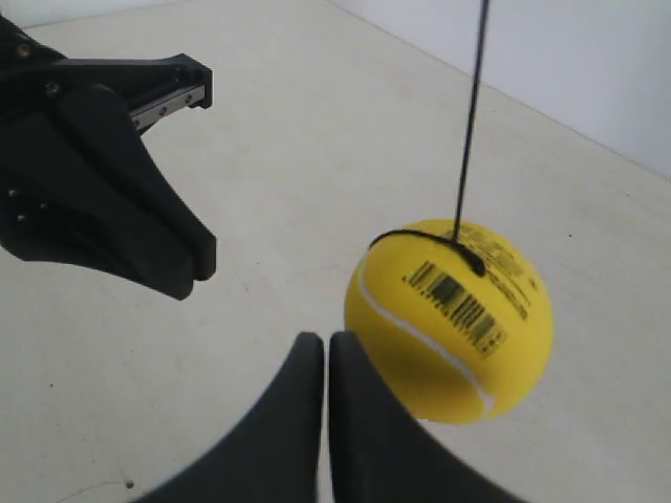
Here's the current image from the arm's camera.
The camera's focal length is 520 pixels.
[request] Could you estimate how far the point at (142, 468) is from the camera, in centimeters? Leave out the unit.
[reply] 26
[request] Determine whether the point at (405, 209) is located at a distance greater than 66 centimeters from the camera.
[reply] no
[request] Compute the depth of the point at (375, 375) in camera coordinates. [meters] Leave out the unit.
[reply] 0.09
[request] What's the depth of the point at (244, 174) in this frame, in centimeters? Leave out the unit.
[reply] 47
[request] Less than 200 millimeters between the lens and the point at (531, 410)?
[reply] no
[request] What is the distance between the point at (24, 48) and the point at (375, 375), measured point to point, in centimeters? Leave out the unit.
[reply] 16
